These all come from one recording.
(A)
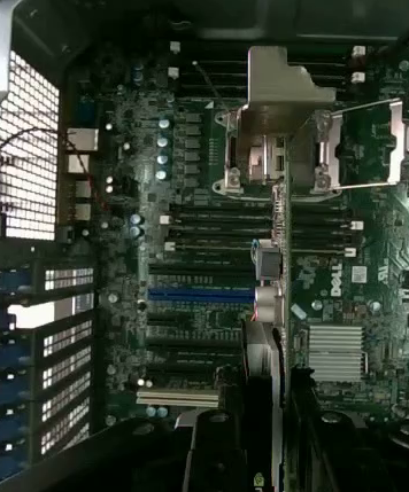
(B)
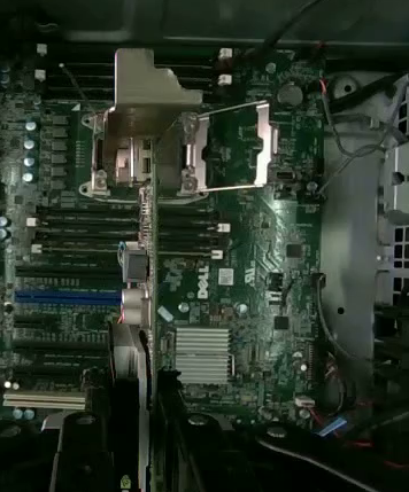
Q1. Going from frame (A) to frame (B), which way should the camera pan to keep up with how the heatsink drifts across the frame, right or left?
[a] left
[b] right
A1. [a] left

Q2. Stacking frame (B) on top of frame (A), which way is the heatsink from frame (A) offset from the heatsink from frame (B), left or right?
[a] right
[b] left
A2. [a] right

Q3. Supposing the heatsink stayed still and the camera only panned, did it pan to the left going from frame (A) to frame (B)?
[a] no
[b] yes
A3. [a] no

